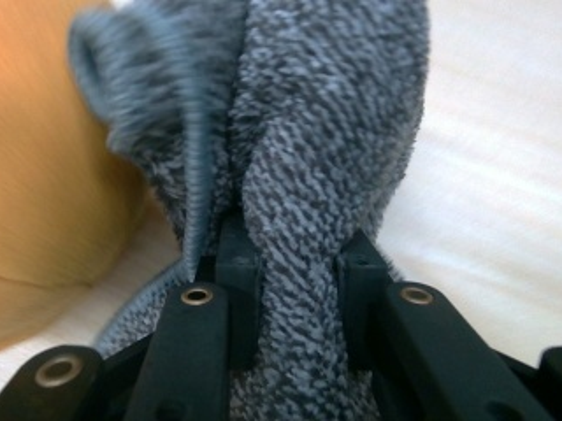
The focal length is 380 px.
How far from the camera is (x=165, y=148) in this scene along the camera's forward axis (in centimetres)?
8.2

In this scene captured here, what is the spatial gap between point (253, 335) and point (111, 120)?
54 millimetres

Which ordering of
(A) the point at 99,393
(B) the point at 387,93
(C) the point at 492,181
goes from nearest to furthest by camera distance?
(A) the point at 99,393 → (B) the point at 387,93 → (C) the point at 492,181

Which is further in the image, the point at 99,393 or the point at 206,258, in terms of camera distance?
the point at 206,258

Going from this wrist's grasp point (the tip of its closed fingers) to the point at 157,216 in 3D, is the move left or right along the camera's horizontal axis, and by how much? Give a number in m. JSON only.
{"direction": "left", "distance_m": 0.048}

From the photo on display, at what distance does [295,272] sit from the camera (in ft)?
0.252

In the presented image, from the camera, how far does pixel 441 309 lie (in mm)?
69

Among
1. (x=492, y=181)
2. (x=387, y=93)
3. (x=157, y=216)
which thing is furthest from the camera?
(x=492, y=181)

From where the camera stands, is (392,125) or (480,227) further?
(480,227)

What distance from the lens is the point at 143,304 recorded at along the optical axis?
0.302 ft

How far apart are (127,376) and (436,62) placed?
184mm

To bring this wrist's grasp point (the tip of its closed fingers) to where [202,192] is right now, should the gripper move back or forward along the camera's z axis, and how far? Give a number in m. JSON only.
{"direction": "back", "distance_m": 0.029}

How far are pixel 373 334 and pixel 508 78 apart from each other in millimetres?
164

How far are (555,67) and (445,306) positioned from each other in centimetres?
17.8

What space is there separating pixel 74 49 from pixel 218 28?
31mm

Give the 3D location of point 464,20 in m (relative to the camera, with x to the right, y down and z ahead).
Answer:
(0.090, -0.094, 0.195)

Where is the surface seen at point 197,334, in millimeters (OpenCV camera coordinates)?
(-13, 20, 60)

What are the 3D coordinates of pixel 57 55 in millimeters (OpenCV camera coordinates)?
(-46, -32, 74)

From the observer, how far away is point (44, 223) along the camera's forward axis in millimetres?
94

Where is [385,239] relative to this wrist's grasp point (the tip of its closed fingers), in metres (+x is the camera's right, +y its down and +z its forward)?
(0.041, 0.005, 0.040)

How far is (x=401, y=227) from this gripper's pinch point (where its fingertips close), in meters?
0.063

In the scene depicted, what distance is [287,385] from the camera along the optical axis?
7.3cm

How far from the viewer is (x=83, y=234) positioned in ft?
0.347

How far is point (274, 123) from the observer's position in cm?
7.7

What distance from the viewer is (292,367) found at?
7.3cm

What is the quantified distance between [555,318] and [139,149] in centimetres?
15.8

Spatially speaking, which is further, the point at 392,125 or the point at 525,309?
the point at 525,309
